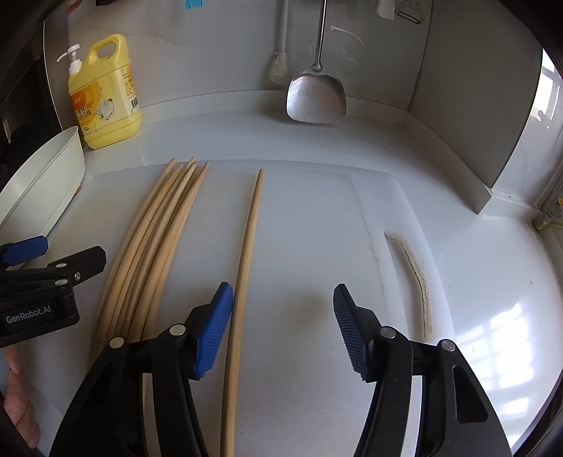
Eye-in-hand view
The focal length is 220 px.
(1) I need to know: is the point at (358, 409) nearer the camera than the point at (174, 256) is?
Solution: yep
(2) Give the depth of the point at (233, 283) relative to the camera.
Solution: The point at (233, 283) sits about 0.133 m away.
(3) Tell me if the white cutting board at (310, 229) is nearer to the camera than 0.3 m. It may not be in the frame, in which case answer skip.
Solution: yep
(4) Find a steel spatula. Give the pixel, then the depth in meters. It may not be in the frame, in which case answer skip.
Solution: (317, 98), 0.278 m
